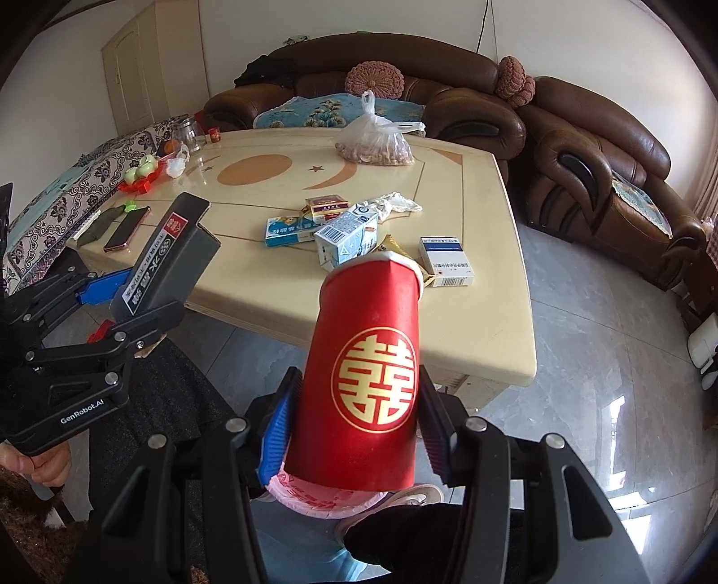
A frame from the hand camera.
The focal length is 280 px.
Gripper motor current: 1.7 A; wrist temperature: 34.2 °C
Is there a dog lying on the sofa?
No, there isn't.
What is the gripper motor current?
1.7 A
Let me know whether the spot at pixel (563, 216) is farther from the camera than 80cm.
yep
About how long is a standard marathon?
About 42.2 kilometres
How much further away from here is the box at pixel (165, 260) than the point at pixel (363, 377) in centimeters? Number only.
4.7
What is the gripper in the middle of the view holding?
A red paper cup with a gold symbol
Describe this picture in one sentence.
A gripper works in a living room with brown leather sofas and a cream table that has small boxes, a phone and a plastic bag on it.
